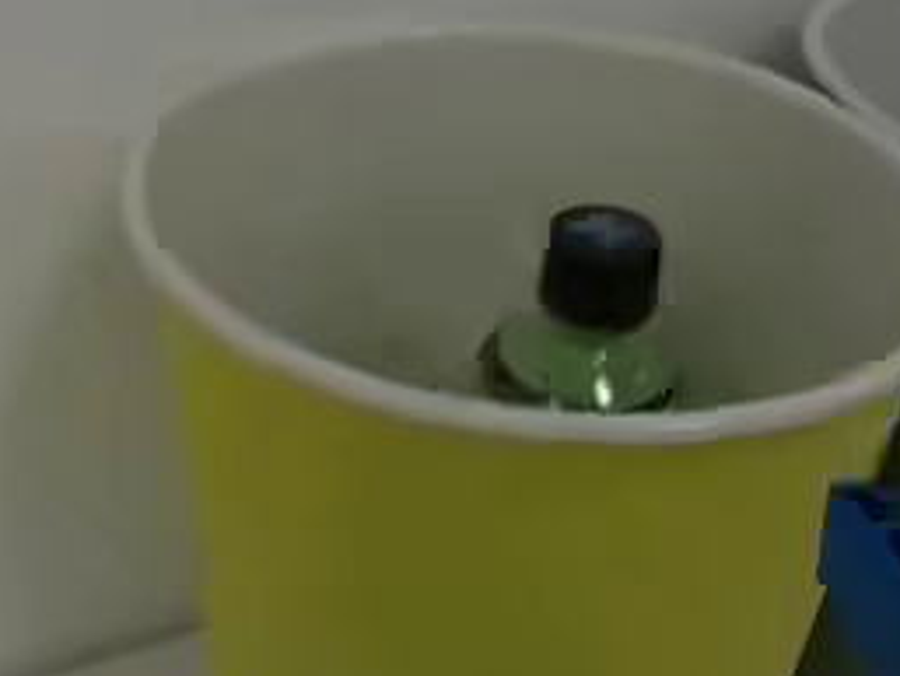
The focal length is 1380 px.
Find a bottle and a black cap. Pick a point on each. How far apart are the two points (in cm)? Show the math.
Bottle: at (590, 327), depth ≈ 37.8 cm
Black cap: at (590, 264), depth ≈ 37.4 cm
Gap across the image ≈ 1.8 cm
Depth gap = 37.8 − 37.4 = 0.4 cm
Distance = √(gap across the image² + depth gap²) = √(1.8² + 0.4²) = 1.8 cm
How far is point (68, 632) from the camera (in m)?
0.490
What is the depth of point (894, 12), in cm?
47.9
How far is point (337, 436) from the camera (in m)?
0.276
